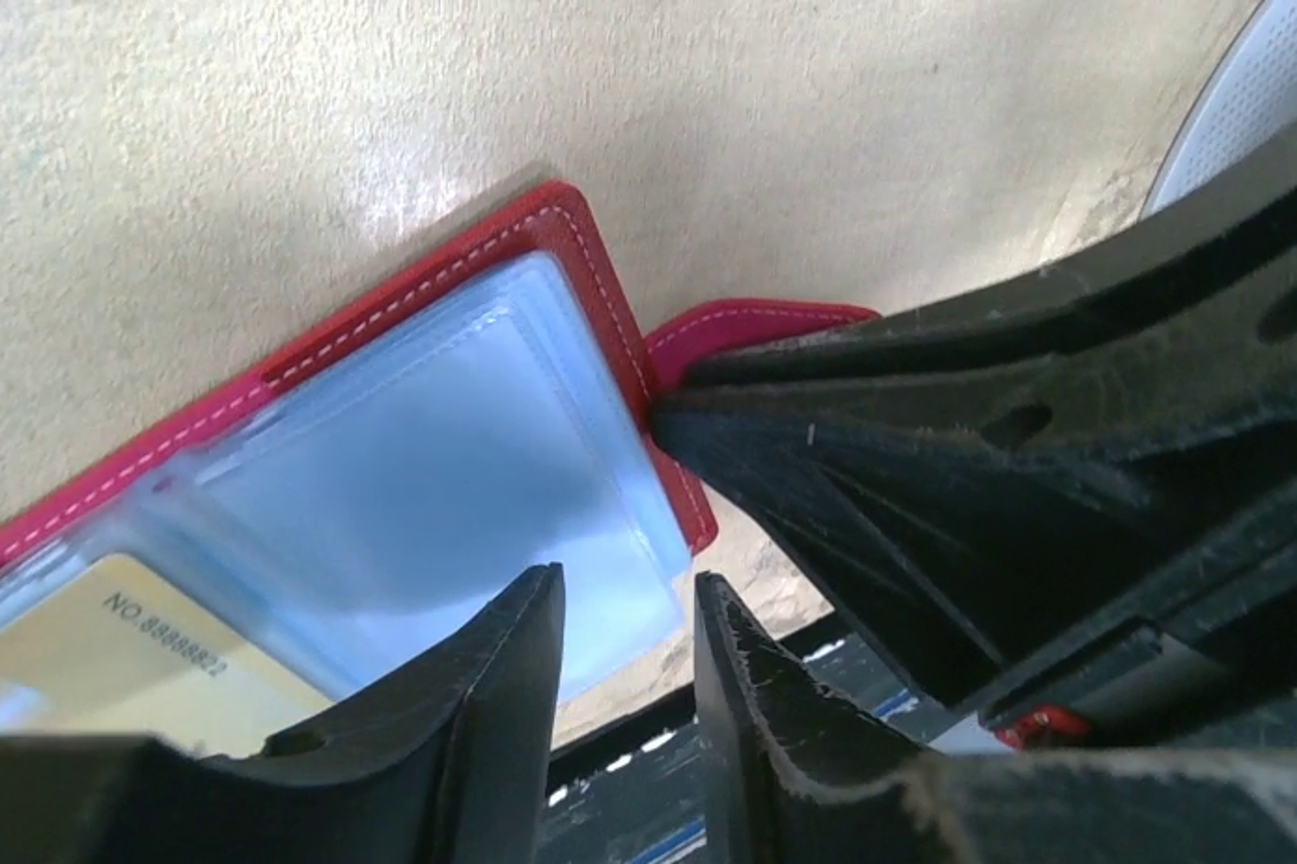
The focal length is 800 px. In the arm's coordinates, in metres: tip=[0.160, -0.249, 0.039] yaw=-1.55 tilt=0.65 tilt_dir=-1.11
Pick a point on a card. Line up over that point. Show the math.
Card: pixel (114, 661)
Where the gripper would land: (569, 524)
Offset right in the picture ≈ -0.079 m
Offset up in the picture ≈ 0.005 m (measured in the arm's xy plane; from this camera angle, the point appears below the landing spot)
Picture right, in the arm's axes = (cos(yaw), sin(yaw)) = (cos(-1.55), sin(-1.55)) = (0.021, -1.000)
Picture up, in the arm's axes = (-sin(yaw), cos(yaw)) = (1.000, 0.021)
Move = offset right × picture right + offset up × picture up = -0.079 × (0.021, -1.000) + 0.005 × (1.000, 0.021) = (0.003, 0.079) m
Goal = tip + move = (0.160, -0.249) + (0.003, 0.079) = (0.163, -0.170) m
Distance to move = √(0.003² + 0.079²) = 0.079 m
Lined up before moving (within 0.02 m)? 0.079 ≥ 0.02, so no
